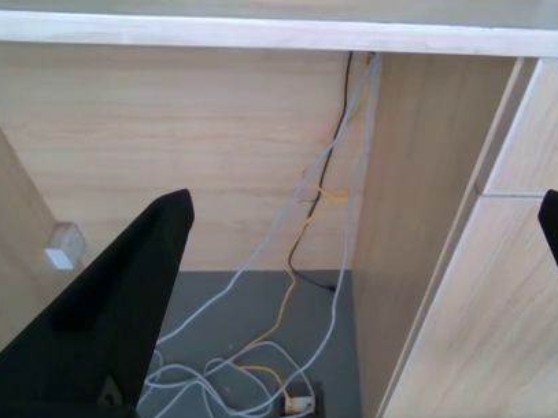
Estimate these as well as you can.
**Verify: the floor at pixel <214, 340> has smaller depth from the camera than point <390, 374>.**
no

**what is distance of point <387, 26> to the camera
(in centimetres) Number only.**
29

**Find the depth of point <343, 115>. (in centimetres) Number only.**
87

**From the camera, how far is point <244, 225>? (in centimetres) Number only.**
113

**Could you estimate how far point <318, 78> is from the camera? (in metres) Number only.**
0.83

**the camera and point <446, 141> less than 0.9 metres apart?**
yes

